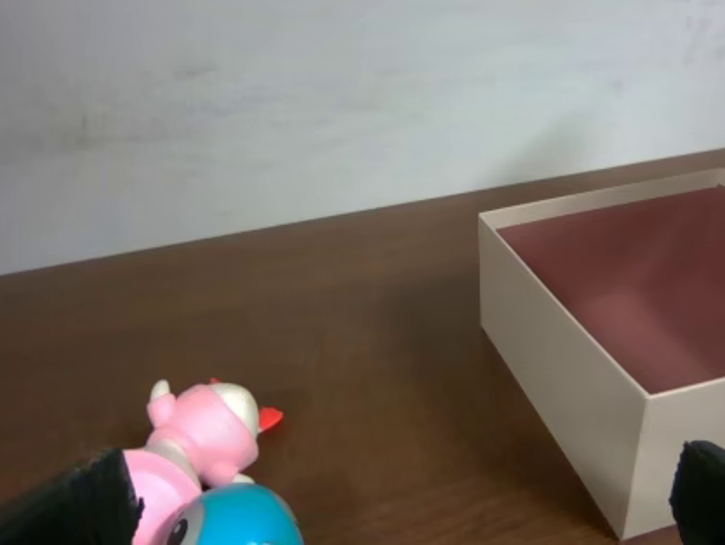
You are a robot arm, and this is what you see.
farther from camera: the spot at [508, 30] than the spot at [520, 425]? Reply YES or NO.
YES

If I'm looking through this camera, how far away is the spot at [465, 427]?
337 mm

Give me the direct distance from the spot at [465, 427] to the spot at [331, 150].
363 mm

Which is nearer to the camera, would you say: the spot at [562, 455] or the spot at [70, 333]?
the spot at [562, 455]

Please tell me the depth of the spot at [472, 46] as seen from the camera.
579 mm

